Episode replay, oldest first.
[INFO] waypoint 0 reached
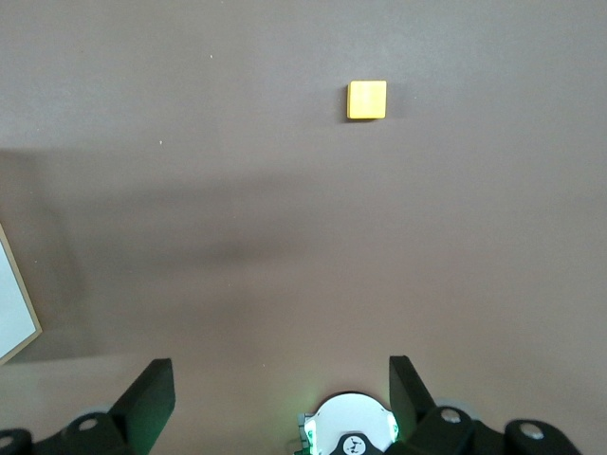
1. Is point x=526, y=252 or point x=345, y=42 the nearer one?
point x=345, y=42
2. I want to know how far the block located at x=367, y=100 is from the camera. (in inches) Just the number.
20.3
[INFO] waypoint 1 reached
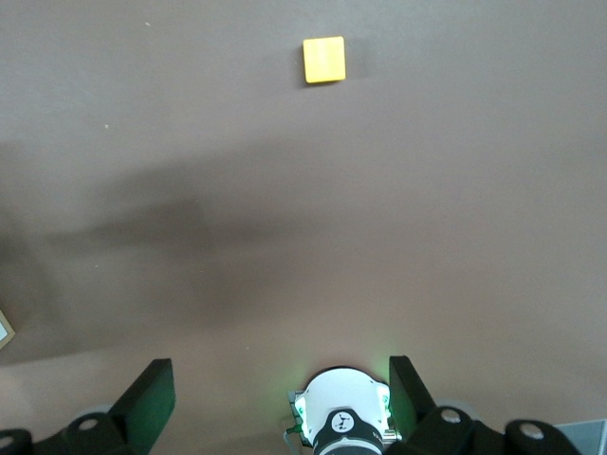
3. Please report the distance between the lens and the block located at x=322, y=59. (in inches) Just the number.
18.2
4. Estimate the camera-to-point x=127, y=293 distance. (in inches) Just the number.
25.1
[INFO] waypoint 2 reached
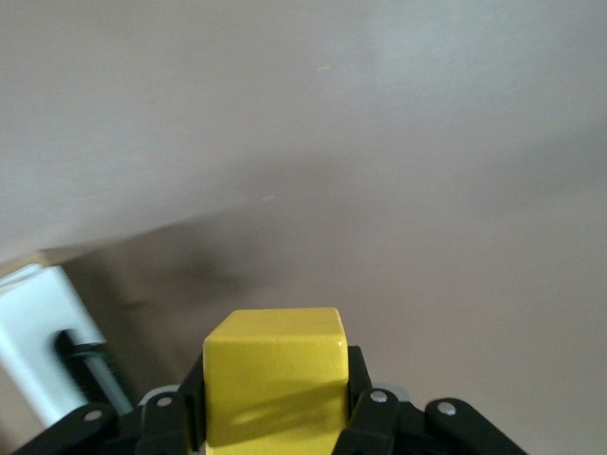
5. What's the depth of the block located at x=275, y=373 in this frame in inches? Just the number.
5.3
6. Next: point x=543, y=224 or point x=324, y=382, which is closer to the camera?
point x=324, y=382
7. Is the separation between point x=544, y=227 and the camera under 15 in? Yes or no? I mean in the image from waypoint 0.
no
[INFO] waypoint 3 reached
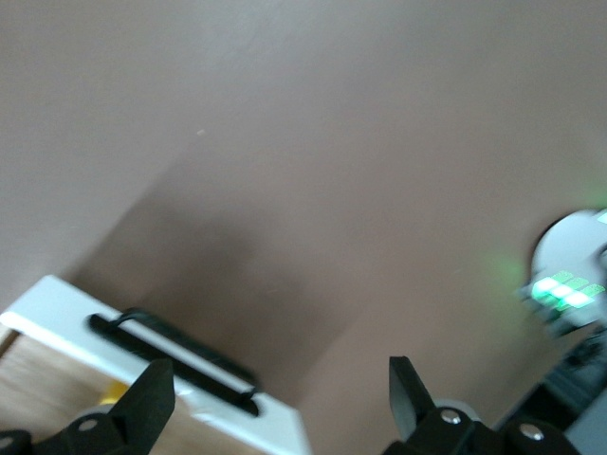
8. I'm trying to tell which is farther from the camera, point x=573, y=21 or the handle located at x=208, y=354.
point x=573, y=21
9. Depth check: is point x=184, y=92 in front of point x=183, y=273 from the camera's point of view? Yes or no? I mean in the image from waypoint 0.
yes
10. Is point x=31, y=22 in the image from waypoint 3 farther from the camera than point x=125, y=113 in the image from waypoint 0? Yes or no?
no
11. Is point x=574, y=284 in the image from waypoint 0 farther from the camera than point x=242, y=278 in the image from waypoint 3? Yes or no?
yes
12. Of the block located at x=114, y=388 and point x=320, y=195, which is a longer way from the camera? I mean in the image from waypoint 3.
point x=320, y=195
